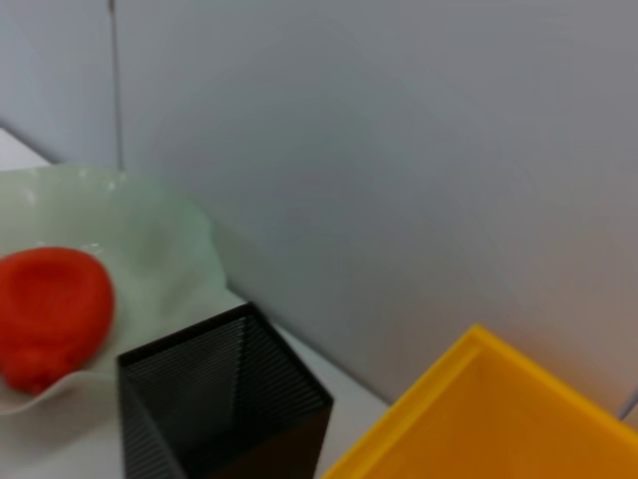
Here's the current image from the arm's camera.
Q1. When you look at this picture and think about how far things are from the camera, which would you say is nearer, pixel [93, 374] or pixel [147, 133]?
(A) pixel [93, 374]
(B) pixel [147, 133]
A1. A

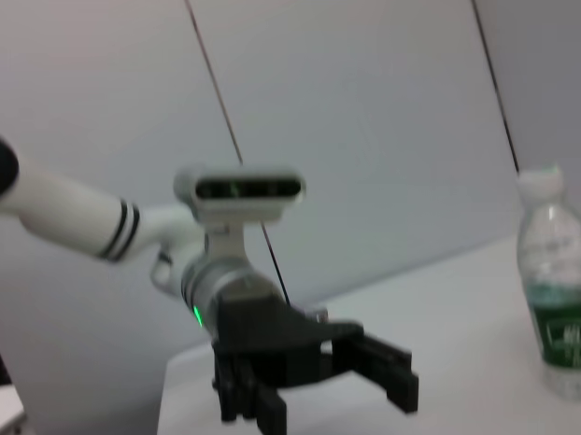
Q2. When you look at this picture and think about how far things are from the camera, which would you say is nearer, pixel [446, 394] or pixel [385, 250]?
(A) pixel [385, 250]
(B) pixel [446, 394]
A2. B

